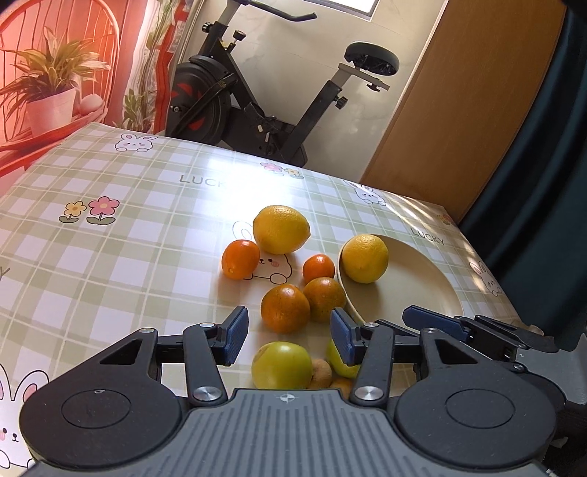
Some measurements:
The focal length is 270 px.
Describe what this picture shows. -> A black robot gripper reaches over a table with a checked, rabbit-patterned cloth, where assorted fruit lies around a pale round dish, with an exercise bike and a potted plant in the background.
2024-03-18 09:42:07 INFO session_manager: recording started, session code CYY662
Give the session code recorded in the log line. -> The session code is CYY662.
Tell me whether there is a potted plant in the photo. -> Yes, there is.
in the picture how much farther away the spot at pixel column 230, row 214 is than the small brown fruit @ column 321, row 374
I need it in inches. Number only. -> 5.6
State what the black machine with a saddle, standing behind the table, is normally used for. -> Indoor cycling exercise
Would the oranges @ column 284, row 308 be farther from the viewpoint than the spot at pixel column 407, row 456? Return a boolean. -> true
